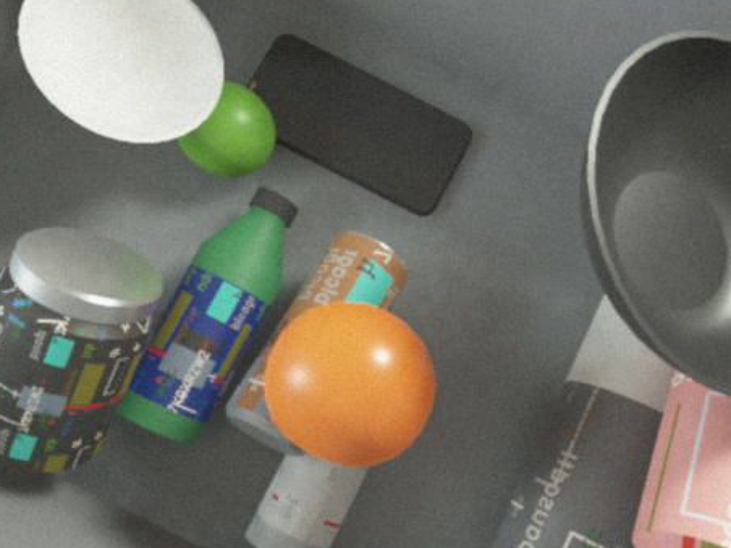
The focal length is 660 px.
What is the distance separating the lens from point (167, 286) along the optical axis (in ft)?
1.54

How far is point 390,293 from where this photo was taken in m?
0.41

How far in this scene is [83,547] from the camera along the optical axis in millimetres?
344

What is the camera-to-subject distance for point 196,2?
517mm

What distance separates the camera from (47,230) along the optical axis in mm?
358

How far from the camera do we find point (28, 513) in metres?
0.36

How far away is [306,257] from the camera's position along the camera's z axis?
47.4 centimetres

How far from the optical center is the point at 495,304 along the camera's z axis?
18.34 inches

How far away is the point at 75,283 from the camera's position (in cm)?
32.7
